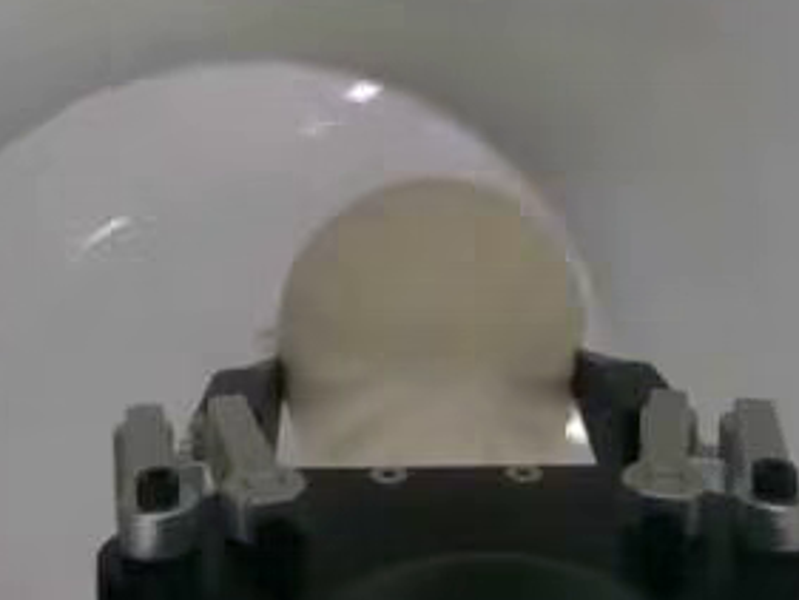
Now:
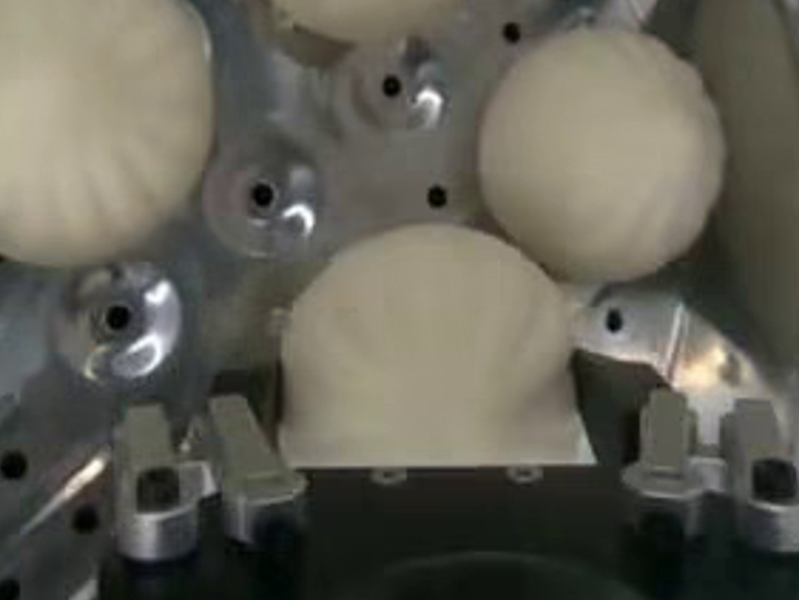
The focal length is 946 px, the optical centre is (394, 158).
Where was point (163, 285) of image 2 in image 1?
out of view
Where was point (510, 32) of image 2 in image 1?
out of view
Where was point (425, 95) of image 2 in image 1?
out of view
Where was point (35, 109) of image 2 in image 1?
out of view
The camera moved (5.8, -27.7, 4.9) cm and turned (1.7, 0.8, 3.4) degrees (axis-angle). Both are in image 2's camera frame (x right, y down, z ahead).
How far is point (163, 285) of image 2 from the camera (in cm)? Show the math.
Match in image 1: out of view, so can't triangulate
Depth ≈ 25.5 cm
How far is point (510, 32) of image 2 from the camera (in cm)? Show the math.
Match in image 1: out of view, so can't triangulate
Depth ≈ 30.0 cm
